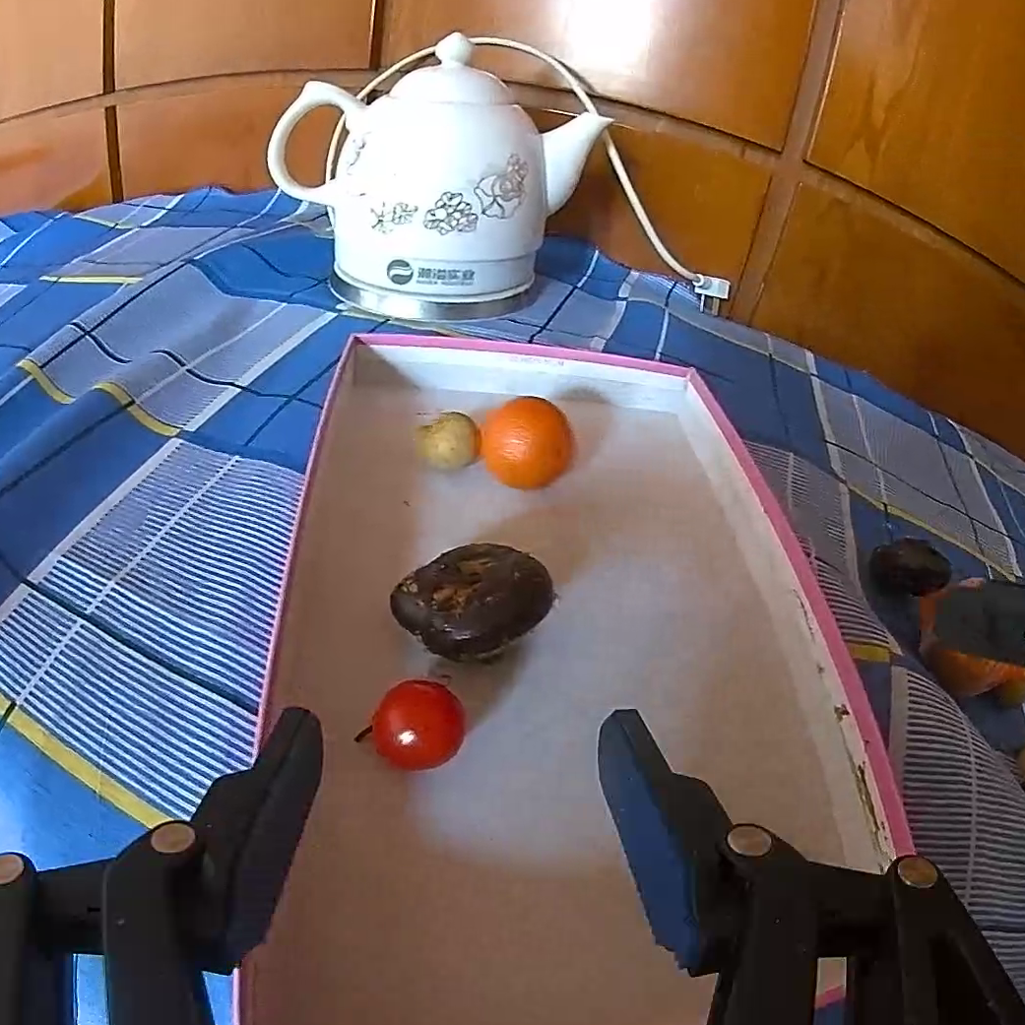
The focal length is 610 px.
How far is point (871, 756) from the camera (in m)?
0.16
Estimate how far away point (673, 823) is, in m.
0.08
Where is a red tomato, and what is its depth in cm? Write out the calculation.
Pixel: (416, 725)
Edges: (370, 724), (464, 724)
Apparent size = 464 - 370 = 94 px
True size ≈ 2.6 cm
Depth = focal length * true size / apparent size = 610 * 2.6 / 94 = 16.9 cm
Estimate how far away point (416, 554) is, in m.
0.23
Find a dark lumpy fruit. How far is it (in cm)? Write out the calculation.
Pixel: (471, 601)
Edges: (418, 638), (533, 557)
Apparent size = sqrt((533 - 418)^2 + (638 - 557)^2) = 141 px
True size ≈ 4.4 cm
Depth = focal length * true size / apparent size = 610 * 4.4 / 141 = 19.0 cm
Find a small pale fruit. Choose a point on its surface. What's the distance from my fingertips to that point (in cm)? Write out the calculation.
Where the fingertips would meet: at (456, 718), depth ≈ 13.1 cm
Small pale fruit: at (449, 445), depth ≈ 25.2 cm
Ahead = object depth - fingertip depth = 25.2 - 13.1 = 12.1 cm
Right of the fingertips ≈ -0.3 cm
Down from the fingertips ≈ -8.3 cm
Total distance = sqrt(ahead^2 + right^2 + down^2) = sqrt(12.1^2 + (-0.3)^2 + (-8.3)^2) = 14.7 cm
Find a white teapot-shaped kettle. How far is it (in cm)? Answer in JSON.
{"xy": [443, 191], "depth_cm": 31.8}
